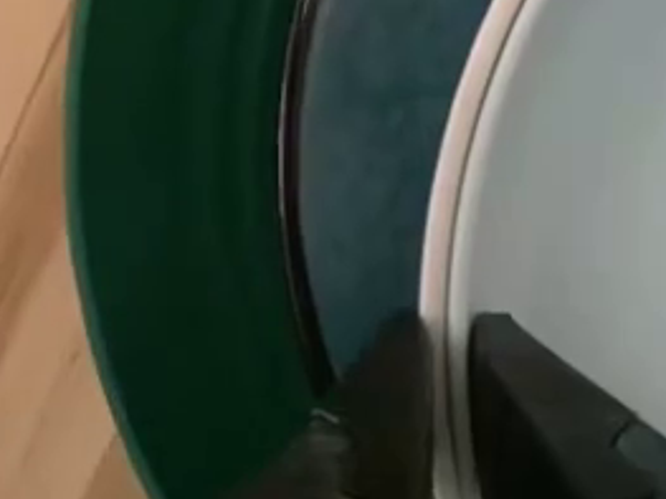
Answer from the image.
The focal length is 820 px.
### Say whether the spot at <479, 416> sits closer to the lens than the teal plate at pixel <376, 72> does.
yes

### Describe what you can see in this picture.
A close-up shows round, plate-like dishes in white, dark blue-teal and green overlapping on a wooden surface, with dark, blurry gripper fingers at the bottom.

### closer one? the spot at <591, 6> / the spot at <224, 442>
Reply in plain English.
The spot at <591, 6> is nearer the lens.

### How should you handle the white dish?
Hold it firmly by the rim and move it slowly so it doesn't slip or knock against the other dishes.

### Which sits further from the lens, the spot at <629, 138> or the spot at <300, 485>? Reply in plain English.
It's the spot at <629, 138>.

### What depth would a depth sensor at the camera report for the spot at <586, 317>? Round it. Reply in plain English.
It's 5in away.

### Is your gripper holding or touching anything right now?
Its dark fingers are on either side of the white dish's rim and seem to be gripping it.

